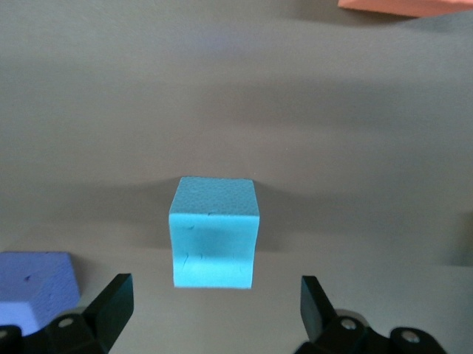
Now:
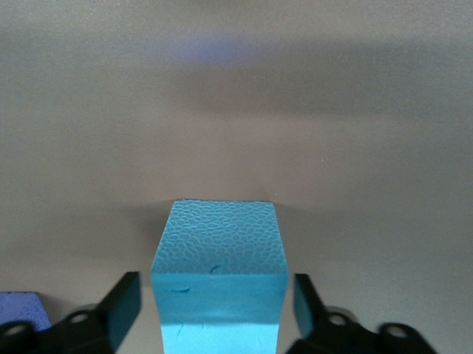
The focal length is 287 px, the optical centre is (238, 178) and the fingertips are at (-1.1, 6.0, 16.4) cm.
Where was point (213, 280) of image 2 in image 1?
[209, 221]
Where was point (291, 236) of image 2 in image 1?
[265, 205]
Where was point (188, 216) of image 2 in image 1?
[192, 185]
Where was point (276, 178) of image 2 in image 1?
[254, 161]
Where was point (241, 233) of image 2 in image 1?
[229, 195]
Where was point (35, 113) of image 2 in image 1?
[86, 112]
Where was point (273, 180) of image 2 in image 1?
[252, 162]
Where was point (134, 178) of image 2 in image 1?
[153, 159]
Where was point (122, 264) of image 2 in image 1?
[138, 227]
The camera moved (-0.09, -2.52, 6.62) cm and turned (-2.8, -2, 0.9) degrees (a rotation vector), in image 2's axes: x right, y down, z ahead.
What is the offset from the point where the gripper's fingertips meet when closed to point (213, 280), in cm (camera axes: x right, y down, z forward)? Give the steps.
Match in image 1: (209, 221)
Lens distortion: small
With the camera's turn undone = (209, 221) rotated by (2.8, 2, -0.9) degrees = (220, 207)
Disparity in y = 207 - 280 = -73 px
Pixels from centre = 207 - 178 = 29 px
Depth = (focal length · move down - pixels from centre · move ahead) / disparity = (287 · (-2.52) - 29 · 6.62) / (-73) = (-723.24 - 191.98) / (-73) = -915.22 / (-73) = 12.5 cm
Right of the camera = (x - centre x) · depth / focal length = (213 - 238) · 12.5 / 287 = -1.1 cm
Down from the camera = (y - centre y) · depth / focal length = (280 - 178) · 12.5 / 287 = 4.4 cm
Offset = (right, down, depth) - fingertips = (-1.1, 4.4, 12.5) - (-1.1, 6.0, 16.4) = (0.0, -1.6, -3.9) cm
Between the fingers? no
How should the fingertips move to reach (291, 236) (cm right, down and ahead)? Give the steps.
Match in image 1: (265, 205)
Lens distortion: small
With the camera's turn undone = (265, 205) rotated by (2.8, 2, -0.9) degrees = (275, 190)
Disparity in y = 190 - 236 = -46 px
Pixels from centre = 190 - 178 = 12 px
Depth = (focal length · move down - pixels from centre · move ahead) / disparity = (287 · (-2.52) - 12 · 6.62) / (-46) = (-723.24 - 79.44) / (-46) = -802.68 / (-46) = 17.4 cm
Right of the camera = (x - centre x) · depth / focal length = (291 - 238) · 17.4 / 287 = 3.2 cm
Down from the camera = (y - centre y) · depth / focal length = (236 - 178) · 17.4 / 287 = 3.5 cm
Offset = (right, down, depth) - fingertips = (3.2, 3.5, 17.4) - (-1.1, 6.0, 16.4) = (4.3, -2.5, 1.0) cm
Between the fingers? no
